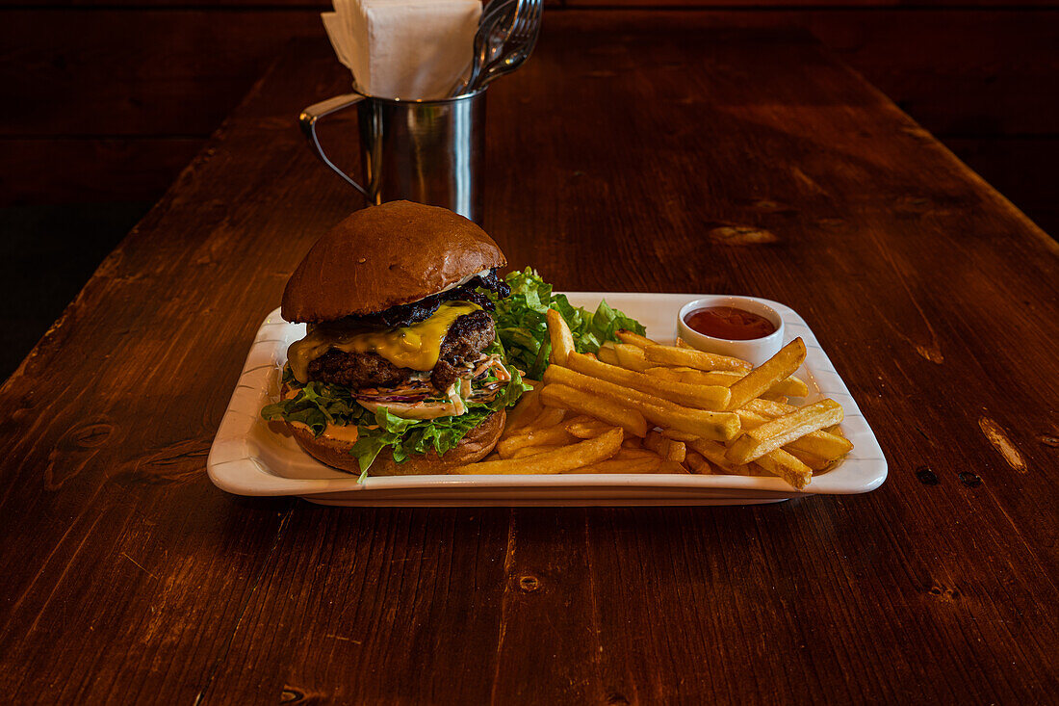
[request] Find the true width of the burger.
[reply] Around 121 mm
[request] How long is it, the top bun at (385,261)?
[reply] Around 103 mm
[request] Tell me the actual length of the pile of french fries.
[reply] Around 165 mm
